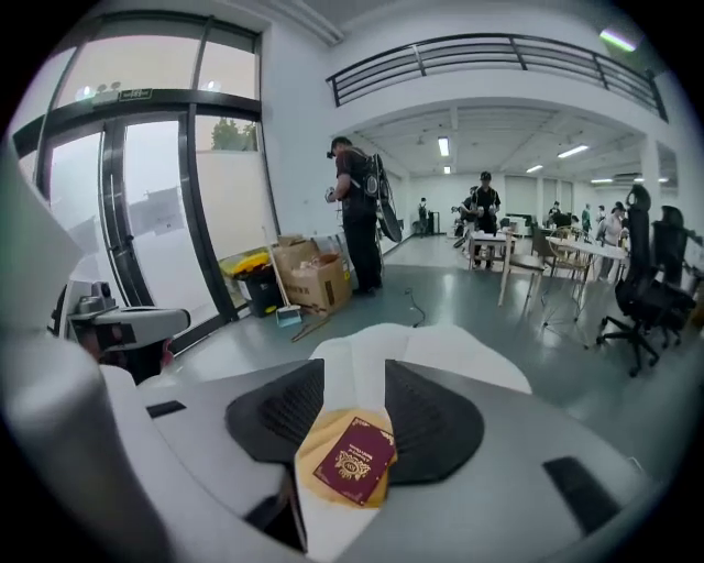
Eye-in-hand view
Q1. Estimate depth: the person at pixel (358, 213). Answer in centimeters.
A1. 160.8 cm

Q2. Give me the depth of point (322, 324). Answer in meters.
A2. 1.534 m

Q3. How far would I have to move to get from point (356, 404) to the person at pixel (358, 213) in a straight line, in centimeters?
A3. 156.1 cm

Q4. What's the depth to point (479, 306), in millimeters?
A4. 1396 mm

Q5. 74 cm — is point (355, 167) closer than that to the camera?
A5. Nope

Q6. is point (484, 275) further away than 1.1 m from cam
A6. Yep

